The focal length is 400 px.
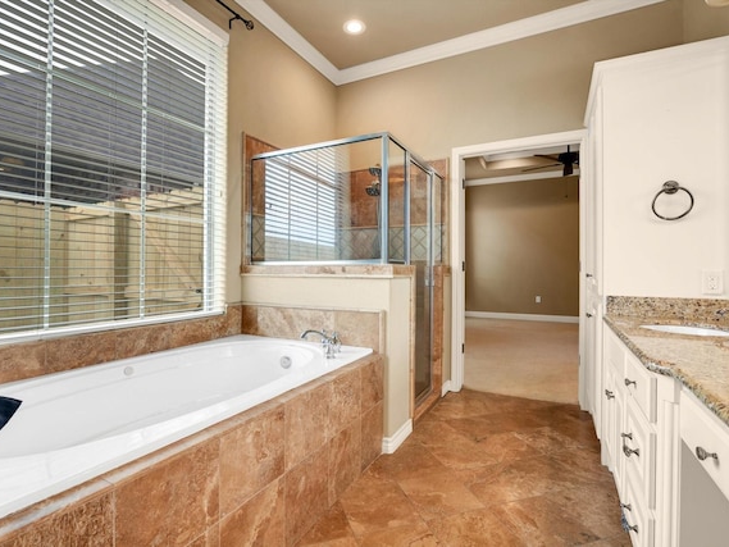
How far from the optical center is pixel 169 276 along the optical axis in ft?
7.74

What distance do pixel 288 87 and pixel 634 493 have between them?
10.6 ft

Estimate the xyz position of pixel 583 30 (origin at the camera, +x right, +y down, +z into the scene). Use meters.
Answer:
(1.56, -1.74, 2.95)

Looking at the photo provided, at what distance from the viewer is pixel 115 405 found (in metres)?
1.87

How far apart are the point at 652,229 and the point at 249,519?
217 centimetres

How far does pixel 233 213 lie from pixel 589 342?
8.47 feet

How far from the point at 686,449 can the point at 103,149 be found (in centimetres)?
253

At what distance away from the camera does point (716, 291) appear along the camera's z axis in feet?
6.33

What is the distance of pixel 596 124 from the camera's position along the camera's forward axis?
228cm

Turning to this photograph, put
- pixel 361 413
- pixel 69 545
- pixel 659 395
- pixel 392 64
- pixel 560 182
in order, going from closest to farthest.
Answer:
pixel 69 545 → pixel 659 395 → pixel 361 413 → pixel 392 64 → pixel 560 182

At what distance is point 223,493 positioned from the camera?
47.1 inches

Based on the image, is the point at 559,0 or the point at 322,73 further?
the point at 322,73

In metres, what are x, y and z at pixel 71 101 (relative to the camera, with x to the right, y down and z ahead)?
(-1.35, -0.79, 1.83)

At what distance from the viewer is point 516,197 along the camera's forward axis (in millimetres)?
7733

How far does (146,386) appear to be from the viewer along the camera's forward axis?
2.00m

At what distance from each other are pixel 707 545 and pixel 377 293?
1.64 metres

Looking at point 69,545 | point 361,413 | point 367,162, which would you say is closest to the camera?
point 69,545

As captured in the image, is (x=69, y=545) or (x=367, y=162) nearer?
(x=69, y=545)

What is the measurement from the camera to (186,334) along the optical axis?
7.83 feet

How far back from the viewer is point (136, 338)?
2.10 meters

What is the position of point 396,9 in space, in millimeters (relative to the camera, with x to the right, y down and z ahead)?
(225, -1877, 2887)

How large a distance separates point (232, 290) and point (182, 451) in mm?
1732

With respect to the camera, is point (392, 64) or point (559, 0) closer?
point (559, 0)
